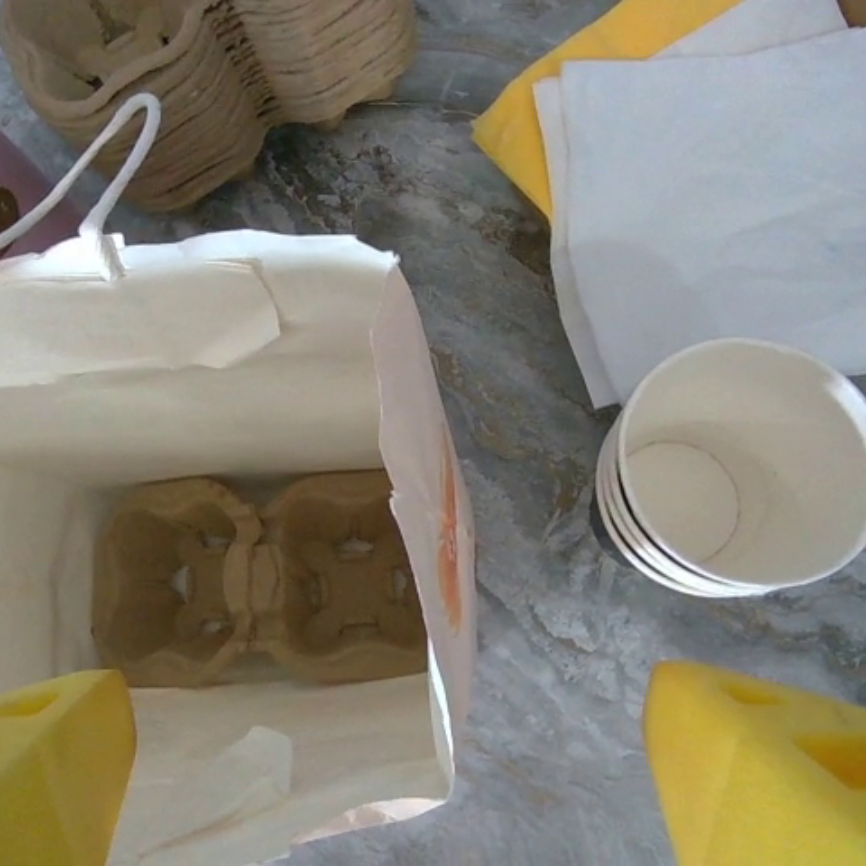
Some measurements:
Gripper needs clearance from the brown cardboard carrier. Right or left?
Right
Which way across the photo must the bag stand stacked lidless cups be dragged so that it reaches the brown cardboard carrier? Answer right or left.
Left
